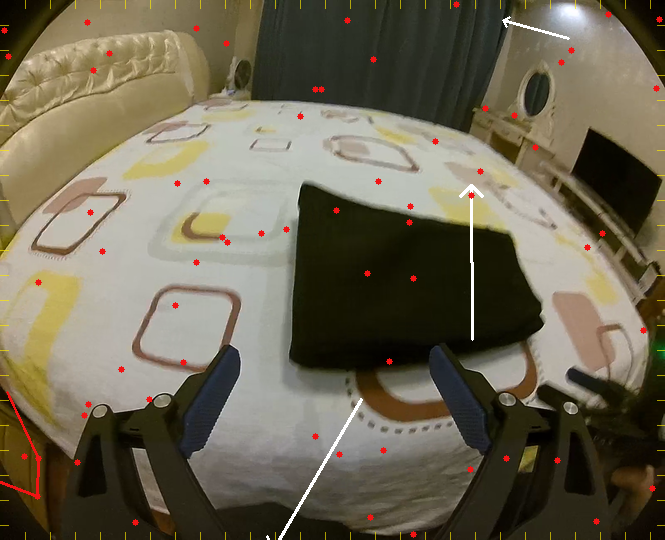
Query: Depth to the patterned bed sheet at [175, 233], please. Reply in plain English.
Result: It's 310 mm away.
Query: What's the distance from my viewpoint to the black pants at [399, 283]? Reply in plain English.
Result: 230 mm, roughly.
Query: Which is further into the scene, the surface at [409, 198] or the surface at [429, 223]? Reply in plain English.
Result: The surface at [409, 198] is the more distant one.
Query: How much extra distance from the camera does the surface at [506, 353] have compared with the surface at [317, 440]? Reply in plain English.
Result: Around 74 mm deeper.
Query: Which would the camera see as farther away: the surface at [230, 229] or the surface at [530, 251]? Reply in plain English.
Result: The surface at [530, 251] is the more distant one.
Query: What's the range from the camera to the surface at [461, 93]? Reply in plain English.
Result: Depth: 2143 mm.
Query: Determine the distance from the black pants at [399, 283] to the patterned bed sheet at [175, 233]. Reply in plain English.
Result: Straight line: 307 mm.
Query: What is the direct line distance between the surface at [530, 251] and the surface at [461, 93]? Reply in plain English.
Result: Looks like 2931 mm.
